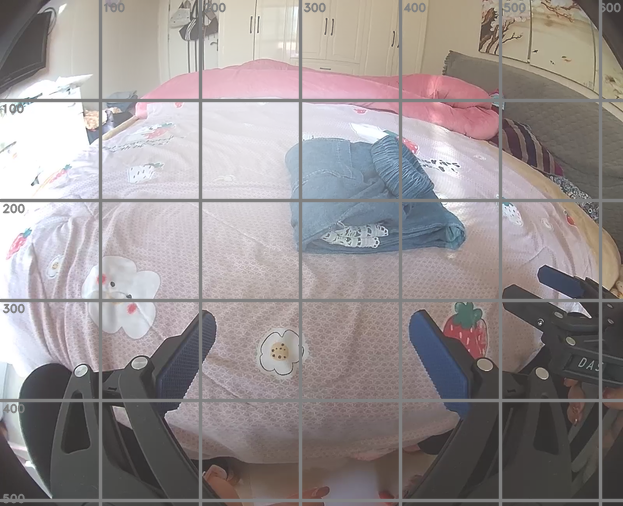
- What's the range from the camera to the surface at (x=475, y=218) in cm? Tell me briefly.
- 27.2 cm.
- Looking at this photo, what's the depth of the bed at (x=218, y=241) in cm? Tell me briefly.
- The bed at (x=218, y=241) sits about 21.0 cm away.
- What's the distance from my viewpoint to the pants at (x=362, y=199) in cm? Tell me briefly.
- Depth: 18.5 cm.
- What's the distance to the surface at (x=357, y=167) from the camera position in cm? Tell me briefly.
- Approximately 24.8 cm.
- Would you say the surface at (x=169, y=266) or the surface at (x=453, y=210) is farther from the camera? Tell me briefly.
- I think the surface at (x=453, y=210).
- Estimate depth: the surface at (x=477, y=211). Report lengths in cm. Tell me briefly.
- The depth is 28.6 cm.
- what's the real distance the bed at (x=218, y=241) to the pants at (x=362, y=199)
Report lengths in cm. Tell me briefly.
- It comes to 13.3 cm.
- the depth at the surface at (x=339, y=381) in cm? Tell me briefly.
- The camera is 14.1 cm from the surface at (x=339, y=381).
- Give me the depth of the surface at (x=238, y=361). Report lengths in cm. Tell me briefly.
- It's 14.2 cm away.
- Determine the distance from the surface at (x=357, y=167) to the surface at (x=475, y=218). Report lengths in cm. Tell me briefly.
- They're about 18.4 cm apart.
